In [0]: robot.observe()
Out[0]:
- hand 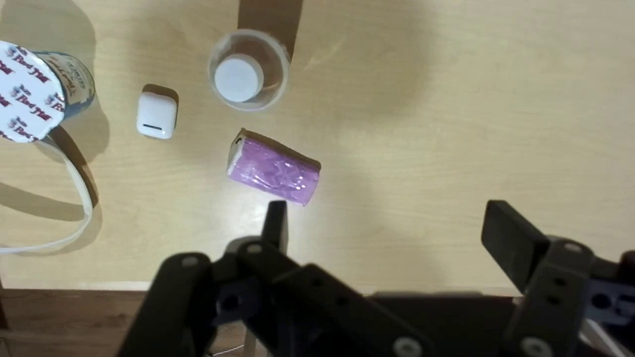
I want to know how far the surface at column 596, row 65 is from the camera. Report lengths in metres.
0.47 m
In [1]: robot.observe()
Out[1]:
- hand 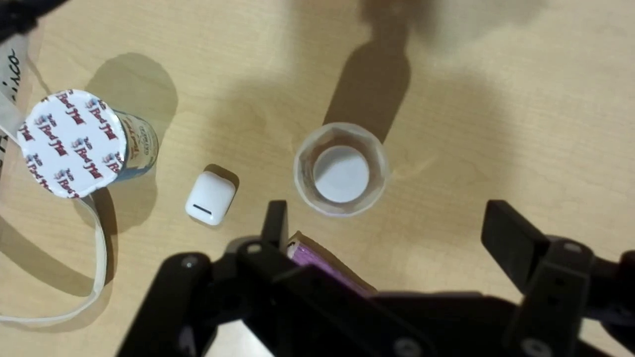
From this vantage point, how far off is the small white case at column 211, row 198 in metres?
0.39 m
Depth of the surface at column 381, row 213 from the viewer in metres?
0.40 m
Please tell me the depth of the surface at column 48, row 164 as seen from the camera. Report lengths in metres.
0.33 m
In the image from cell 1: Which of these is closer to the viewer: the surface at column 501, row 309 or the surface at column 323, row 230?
The surface at column 501, row 309
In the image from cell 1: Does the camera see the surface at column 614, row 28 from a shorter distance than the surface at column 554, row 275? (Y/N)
N
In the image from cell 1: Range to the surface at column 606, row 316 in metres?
0.11 m
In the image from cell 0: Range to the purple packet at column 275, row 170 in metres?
0.47 m
